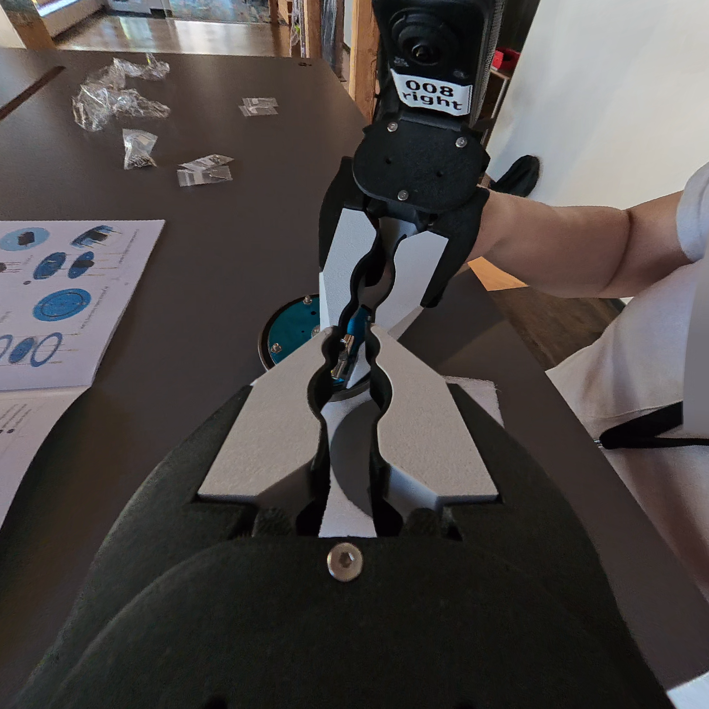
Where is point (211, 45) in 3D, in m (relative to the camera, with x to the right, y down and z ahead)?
(-2.219, -4.773, 4.602)

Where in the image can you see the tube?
(342,356)

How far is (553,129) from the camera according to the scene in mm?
2265

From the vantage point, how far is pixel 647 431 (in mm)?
205

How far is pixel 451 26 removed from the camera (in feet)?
0.339

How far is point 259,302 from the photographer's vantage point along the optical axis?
26.4 centimetres

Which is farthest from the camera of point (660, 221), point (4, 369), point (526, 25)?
point (526, 25)

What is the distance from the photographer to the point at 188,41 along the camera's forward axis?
4.663 m

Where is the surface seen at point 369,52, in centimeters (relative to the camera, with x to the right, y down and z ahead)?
(10.9, -225.1, 222.1)

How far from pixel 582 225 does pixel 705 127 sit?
2.184 meters

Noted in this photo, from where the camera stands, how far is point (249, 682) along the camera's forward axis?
0.039m

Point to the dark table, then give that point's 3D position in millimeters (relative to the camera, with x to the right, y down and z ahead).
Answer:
(215, 230), at (-152, -136, 325)

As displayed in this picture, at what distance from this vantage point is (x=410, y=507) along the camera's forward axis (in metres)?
0.069

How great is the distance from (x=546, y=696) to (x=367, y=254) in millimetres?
172

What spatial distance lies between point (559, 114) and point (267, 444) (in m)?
3.184

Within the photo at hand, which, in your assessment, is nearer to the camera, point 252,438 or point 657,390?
point 252,438

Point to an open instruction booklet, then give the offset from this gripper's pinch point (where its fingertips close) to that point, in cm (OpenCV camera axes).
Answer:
(69, 299), offset (-24.0, -3.2, 9.8)

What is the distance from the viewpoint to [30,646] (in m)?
0.131

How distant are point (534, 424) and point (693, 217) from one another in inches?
9.02

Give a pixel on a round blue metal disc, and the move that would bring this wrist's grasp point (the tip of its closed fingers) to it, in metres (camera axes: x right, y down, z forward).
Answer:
(291, 330), offset (-0.045, -0.003, 0.065)

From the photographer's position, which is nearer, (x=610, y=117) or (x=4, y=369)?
(x=4, y=369)
